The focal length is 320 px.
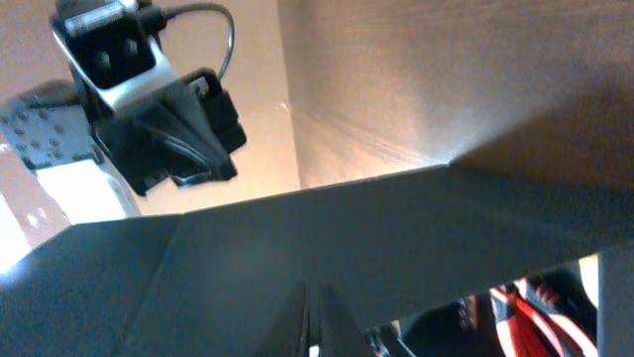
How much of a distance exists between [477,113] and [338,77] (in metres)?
0.325

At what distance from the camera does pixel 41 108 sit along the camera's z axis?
261 mm

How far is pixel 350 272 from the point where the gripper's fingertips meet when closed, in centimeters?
4.2

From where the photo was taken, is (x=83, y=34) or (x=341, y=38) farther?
(x=341, y=38)

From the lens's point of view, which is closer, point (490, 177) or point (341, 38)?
point (490, 177)

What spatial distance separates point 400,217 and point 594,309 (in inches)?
6.02

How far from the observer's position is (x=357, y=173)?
1.892 feet

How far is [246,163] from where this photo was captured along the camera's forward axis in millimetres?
1007

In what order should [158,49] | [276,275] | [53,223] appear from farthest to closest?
[53,223] > [158,49] > [276,275]

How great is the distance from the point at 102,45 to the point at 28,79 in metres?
0.825

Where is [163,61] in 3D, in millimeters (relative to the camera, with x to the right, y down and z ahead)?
(-107, -82, 227)

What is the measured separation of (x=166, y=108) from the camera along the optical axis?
21.9 cm

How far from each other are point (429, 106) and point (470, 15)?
97 millimetres

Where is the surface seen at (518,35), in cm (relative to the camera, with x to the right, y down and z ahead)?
(14.8, -10.3, 23.0)

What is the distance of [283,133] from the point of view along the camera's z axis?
99.9cm

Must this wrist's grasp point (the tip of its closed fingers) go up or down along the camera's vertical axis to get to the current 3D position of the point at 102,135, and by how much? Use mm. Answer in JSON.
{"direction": "up", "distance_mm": 63}

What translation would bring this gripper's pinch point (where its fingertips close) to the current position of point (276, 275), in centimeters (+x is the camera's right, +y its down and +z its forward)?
(-1.5, 0.6, 4.1)

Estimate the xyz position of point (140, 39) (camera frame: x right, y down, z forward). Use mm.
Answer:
(-111, -88, 204)

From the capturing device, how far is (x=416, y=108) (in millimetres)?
366

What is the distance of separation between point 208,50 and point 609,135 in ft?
2.854

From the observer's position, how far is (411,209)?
20.0 centimetres

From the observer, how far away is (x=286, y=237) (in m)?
0.168

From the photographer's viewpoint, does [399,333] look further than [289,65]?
No

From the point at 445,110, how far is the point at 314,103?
1.460 feet

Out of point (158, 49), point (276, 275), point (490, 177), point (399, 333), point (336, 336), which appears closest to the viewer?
point (336, 336)

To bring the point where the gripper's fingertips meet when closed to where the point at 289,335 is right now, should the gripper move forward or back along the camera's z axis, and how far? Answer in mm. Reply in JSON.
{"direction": "back", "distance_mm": 33}

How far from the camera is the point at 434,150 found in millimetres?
351
